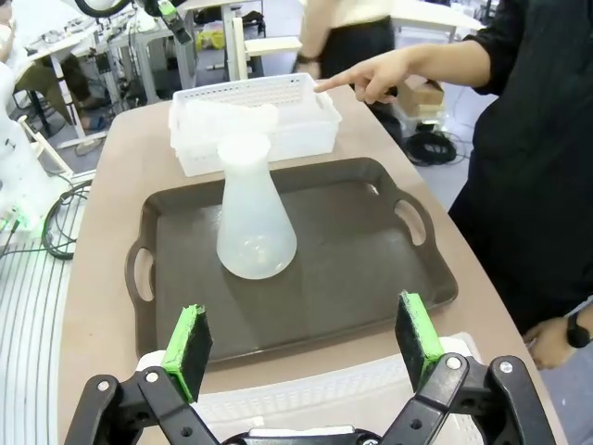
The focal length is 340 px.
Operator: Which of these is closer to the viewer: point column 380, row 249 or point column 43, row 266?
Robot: Point column 380, row 249.
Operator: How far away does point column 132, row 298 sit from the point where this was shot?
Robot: 36.6 centimeters.
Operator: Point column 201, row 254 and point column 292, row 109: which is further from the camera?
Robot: Point column 292, row 109.
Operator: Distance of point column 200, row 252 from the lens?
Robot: 44.8 centimeters.
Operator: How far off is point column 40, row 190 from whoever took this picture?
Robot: 65.3 centimeters.
